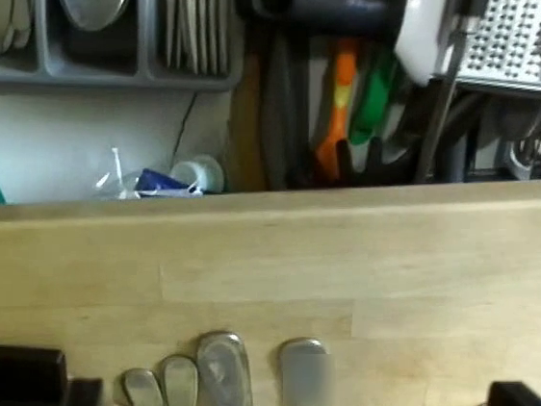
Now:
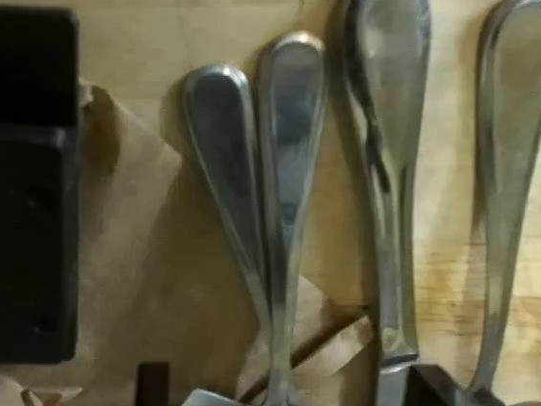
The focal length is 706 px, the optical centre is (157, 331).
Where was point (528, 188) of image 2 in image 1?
out of view
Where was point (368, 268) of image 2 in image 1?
out of view
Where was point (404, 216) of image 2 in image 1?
out of view
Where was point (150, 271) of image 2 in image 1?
out of view
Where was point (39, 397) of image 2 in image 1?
out of view
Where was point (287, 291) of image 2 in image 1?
out of view
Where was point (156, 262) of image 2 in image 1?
out of view
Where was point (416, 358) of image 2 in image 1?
out of view
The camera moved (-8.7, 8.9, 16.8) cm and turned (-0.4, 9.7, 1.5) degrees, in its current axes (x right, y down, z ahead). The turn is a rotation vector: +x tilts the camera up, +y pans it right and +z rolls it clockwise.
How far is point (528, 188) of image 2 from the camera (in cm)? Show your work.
Match in image 1: out of view, so can't triangulate
Depth by eye ≈ 21.1 cm
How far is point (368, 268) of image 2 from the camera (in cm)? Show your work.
Match in image 1: out of view, so can't triangulate
Depth by eye ≈ 22.5 cm
